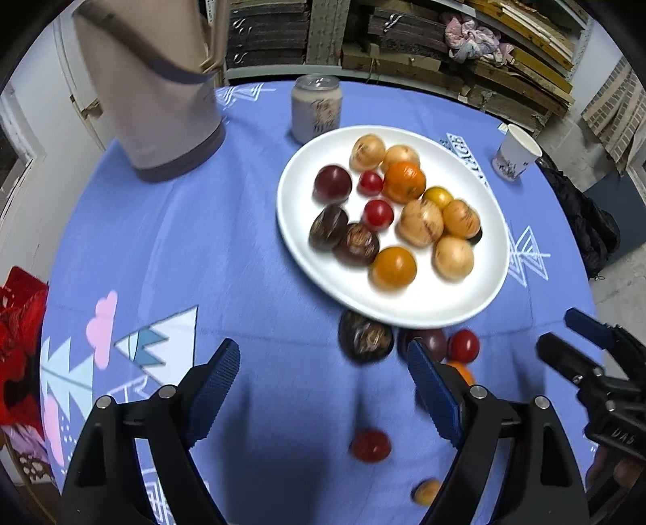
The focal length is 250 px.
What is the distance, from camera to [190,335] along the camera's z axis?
20.0 cm

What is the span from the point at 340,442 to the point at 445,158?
347 millimetres

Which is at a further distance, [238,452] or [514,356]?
[514,356]

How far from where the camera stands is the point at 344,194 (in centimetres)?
24.0

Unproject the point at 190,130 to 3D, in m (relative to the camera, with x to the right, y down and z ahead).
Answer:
(-0.169, -0.182, 0.241)

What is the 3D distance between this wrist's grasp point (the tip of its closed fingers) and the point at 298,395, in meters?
0.09

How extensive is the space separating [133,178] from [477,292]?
479mm

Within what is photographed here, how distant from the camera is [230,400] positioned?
18.2 centimetres

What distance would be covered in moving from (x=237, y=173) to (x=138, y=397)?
28.0 cm

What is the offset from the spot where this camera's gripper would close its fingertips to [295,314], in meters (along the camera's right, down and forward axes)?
(-0.025, 0.000, 0.084)

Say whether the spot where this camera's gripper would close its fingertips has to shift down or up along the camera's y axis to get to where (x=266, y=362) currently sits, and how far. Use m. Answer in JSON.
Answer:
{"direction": "down", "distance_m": 0.039}

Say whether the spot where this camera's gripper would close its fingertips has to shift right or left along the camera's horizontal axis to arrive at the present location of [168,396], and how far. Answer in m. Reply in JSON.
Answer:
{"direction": "left", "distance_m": 0.055}

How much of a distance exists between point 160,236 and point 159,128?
133mm

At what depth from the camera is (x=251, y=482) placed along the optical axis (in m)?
0.15

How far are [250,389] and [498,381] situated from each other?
0.25 m

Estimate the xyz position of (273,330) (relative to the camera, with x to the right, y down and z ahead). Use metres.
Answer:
(-0.043, 0.048, 0.208)

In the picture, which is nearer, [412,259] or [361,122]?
[412,259]

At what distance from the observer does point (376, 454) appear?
15.0 centimetres

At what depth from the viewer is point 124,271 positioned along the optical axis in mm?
218

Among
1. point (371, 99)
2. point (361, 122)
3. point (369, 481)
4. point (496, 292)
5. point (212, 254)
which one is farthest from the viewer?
point (371, 99)

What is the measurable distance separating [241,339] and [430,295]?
178mm

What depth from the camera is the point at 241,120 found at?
1.077ft

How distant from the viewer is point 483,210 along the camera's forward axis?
0.26m

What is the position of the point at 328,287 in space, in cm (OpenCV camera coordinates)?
(0.3, 1.0, 18.9)

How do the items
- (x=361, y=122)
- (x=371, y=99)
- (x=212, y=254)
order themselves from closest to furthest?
(x=212, y=254), (x=361, y=122), (x=371, y=99)

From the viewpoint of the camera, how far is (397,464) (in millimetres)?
165
